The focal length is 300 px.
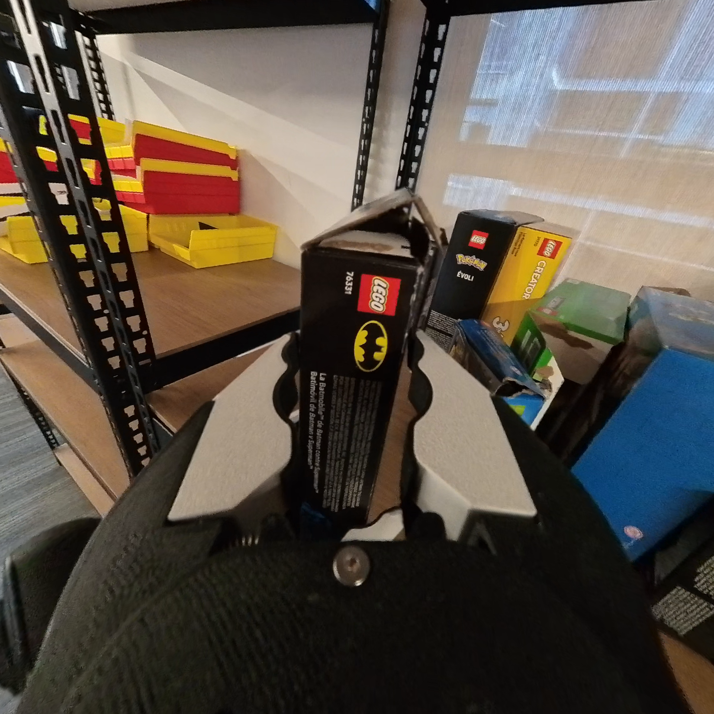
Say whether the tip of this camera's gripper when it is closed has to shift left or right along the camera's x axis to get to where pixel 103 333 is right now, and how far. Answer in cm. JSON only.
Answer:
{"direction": "left", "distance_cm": 33.2}

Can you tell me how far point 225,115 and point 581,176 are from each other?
3.251 ft

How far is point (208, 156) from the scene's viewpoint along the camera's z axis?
2.823ft

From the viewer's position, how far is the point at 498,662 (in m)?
0.040

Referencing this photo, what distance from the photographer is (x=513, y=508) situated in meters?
0.062

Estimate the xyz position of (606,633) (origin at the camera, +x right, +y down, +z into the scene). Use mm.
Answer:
(38, 42, 46)

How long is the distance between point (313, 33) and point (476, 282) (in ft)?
2.399

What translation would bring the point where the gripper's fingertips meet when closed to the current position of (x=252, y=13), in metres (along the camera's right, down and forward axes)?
(-0.246, -0.803, 0.558)

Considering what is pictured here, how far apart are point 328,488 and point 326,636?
0.441 ft

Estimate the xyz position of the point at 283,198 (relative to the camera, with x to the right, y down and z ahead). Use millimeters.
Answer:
(-224, -481, 909)

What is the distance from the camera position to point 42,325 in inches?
19.72

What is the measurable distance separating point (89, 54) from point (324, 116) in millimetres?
1057

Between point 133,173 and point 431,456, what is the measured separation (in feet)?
3.409

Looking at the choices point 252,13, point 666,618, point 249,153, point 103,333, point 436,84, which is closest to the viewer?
point 666,618

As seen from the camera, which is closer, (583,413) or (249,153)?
(583,413)

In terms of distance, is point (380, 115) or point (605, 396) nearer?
point (605, 396)

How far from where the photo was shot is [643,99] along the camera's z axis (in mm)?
461

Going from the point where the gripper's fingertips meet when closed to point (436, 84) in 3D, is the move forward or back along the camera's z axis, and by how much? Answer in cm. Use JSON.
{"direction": "forward", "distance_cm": 43.2}

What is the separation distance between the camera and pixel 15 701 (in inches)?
35.06

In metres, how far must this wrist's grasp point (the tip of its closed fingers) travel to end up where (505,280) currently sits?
0.330

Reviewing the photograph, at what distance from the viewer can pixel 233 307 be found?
2.121 feet

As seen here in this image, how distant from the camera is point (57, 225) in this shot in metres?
0.319

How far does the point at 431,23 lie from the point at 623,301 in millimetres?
588

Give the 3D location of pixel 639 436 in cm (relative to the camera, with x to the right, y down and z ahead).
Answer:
(21.7, 6.1, 23.0)

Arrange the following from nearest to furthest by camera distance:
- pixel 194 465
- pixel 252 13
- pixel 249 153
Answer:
pixel 194 465, pixel 252 13, pixel 249 153

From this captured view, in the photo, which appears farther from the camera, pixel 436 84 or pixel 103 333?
pixel 436 84

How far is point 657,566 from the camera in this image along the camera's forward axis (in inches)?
9.81
